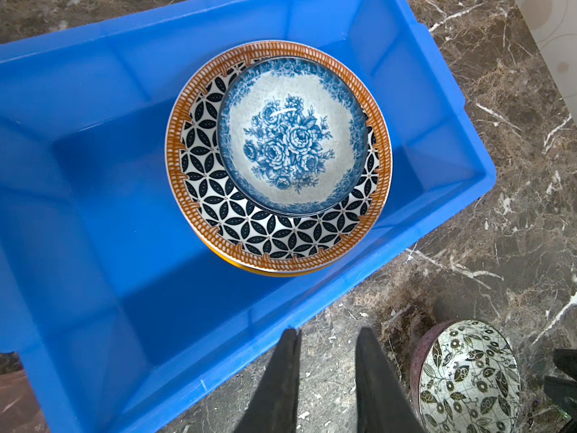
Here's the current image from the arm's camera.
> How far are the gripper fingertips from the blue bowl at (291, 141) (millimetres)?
The distance from the fingertips to the blue bowl at (291, 141) is 188 mm.
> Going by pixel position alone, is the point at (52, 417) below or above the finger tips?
The point at (52, 417) appears below the finger tips in the frame.
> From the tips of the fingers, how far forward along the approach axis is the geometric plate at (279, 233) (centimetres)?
The axial distance from the jaws to the geometric plate at (279, 233) is 15.2 cm.
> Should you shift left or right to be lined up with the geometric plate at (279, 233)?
Relative to the end effector, the geometric plate at (279, 233) falls on the left.
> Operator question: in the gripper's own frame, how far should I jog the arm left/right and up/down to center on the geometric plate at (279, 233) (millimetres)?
To center the geometric plate at (279, 233) on the tool axis, the gripper moves 42 mm left and 62 mm down.
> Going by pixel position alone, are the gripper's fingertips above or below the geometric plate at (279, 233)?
In the photo, the gripper's fingertips are below the geometric plate at (279, 233).
